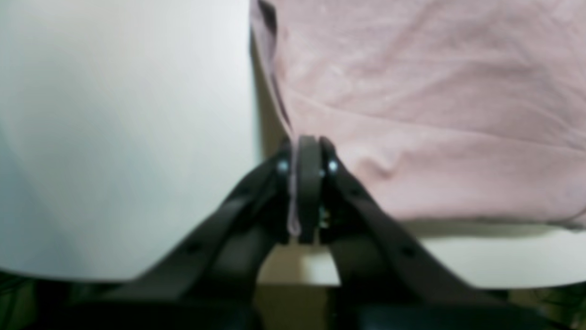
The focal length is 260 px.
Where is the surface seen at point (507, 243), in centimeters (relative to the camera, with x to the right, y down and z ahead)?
(15.6, 5.7, 17.8)

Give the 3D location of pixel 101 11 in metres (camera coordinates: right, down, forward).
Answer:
(-0.112, -0.089, 0.152)

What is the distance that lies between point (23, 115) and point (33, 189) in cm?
4.2

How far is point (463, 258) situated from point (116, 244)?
0.22 m

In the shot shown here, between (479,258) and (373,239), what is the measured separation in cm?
16.3

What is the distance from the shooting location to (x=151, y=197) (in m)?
0.15

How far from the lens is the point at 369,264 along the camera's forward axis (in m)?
0.07

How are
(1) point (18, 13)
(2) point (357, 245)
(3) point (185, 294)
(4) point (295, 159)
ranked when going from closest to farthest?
(3) point (185, 294) < (2) point (357, 245) < (4) point (295, 159) < (1) point (18, 13)

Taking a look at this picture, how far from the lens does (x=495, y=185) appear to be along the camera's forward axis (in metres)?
0.18

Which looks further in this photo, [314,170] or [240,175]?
[240,175]

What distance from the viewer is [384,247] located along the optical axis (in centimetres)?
6.2

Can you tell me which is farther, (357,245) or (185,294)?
(357,245)

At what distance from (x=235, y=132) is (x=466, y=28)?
17.6cm

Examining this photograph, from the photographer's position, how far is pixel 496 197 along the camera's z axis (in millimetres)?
174

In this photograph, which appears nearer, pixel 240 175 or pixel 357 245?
pixel 357 245

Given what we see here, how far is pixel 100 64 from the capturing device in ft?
0.49

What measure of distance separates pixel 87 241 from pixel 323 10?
0.642 feet

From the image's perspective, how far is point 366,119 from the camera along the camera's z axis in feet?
0.52

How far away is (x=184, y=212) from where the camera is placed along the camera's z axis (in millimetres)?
152

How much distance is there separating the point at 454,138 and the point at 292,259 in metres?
0.13

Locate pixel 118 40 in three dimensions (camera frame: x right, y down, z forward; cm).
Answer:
(-10.2, -7.3, 15.2)

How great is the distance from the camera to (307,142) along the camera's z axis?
0.11m

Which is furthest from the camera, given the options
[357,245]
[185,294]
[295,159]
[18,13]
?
[18,13]
